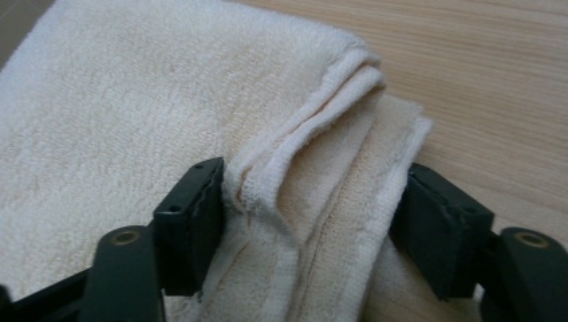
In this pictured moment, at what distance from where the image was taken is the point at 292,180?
8.2 cm

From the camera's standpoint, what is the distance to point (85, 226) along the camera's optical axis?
0.302 feet

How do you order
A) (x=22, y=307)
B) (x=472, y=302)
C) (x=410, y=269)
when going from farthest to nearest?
(x=410, y=269) > (x=472, y=302) > (x=22, y=307)

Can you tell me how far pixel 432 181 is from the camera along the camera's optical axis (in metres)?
0.076

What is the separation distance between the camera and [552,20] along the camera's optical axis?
12.0 cm

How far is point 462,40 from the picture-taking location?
0.128 meters

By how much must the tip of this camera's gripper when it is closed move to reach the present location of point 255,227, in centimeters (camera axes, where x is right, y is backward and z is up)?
(-1.7, 3.1, -1.2)

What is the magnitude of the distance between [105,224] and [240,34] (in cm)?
7.5

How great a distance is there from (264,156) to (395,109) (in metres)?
0.043

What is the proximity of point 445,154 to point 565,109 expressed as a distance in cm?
4.4

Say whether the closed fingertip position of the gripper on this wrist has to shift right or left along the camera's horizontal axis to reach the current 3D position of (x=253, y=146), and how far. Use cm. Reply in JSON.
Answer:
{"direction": "left", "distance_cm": 1.7}

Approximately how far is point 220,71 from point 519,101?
0.365 feet

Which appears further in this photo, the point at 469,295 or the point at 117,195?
the point at 117,195

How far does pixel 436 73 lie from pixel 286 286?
108 millimetres

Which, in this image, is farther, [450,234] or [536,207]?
[536,207]

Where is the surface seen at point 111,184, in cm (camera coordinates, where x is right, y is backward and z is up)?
(-5.7, -9.5, -0.8)

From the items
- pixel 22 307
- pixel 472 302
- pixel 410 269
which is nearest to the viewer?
pixel 22 307

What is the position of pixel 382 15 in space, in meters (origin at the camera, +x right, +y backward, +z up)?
(0.050, -0.147, 0.073)

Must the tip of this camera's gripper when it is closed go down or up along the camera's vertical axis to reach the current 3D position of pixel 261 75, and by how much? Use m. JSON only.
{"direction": "up", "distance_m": 0.033}

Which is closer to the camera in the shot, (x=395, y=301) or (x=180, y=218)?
(x=180, y=218)

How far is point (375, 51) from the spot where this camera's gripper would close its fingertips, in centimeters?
7.3

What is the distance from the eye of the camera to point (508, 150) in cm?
10.3

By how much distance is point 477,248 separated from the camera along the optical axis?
64 millimetres

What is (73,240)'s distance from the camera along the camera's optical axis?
0.298 feet

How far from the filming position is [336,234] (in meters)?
0.079

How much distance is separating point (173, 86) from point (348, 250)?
7.7 centimetres

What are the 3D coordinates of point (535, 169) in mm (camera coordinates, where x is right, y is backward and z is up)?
(86, -98, -3)
